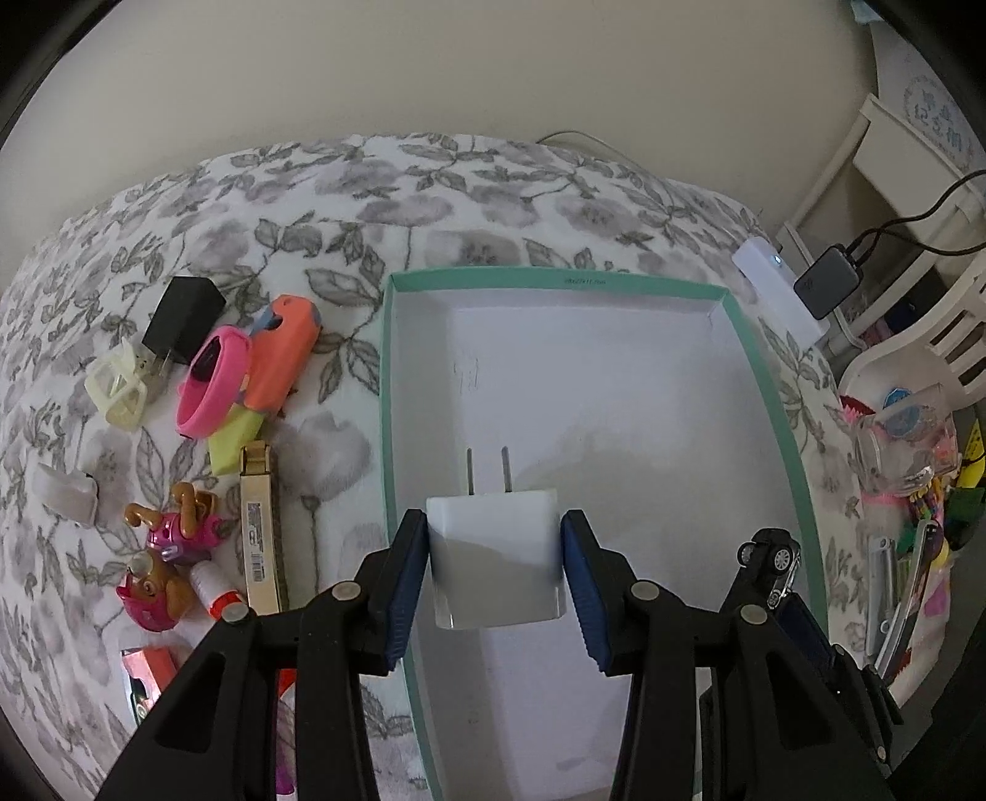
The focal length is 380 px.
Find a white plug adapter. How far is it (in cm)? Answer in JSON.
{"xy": [497, 564], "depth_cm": 10.6}
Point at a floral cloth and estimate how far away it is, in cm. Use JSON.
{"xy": [321, 185], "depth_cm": 25.5}
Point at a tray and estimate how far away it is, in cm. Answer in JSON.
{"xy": [386, 395], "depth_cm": 16.6}
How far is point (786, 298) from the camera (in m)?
0.252
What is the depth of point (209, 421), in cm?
14.9
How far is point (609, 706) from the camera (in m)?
0.139
